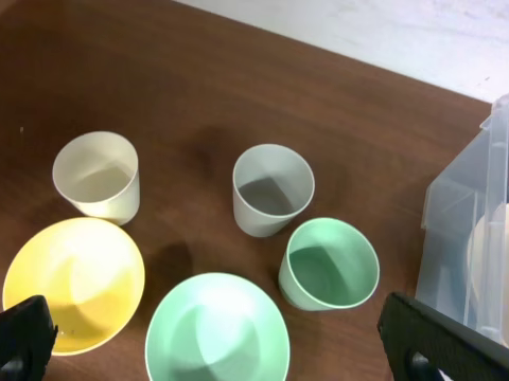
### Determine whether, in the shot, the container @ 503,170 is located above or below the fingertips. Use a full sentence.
The container @ 503,170 appears above the fingertips in the shot.

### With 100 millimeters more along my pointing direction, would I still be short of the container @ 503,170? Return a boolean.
True

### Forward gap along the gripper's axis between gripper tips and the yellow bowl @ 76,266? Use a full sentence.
The fingertips would draw level with the yellow bowl @ 76,266 after a forward move of 0.211 meters.

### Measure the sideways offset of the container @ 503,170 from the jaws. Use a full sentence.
The lateral move that lines the hand up with the container @ 503,170 is 0.219 meters right.

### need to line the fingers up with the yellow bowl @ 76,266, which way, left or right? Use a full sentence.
In the photo, the yellow bowl @ 76,266 is found to the left of the gripper.

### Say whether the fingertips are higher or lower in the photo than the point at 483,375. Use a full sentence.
The fingertips are higher in the photo.

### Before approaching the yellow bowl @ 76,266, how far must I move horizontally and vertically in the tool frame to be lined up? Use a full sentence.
It's 0.146 meters left and 0.152 meters down in the gripper's frame.

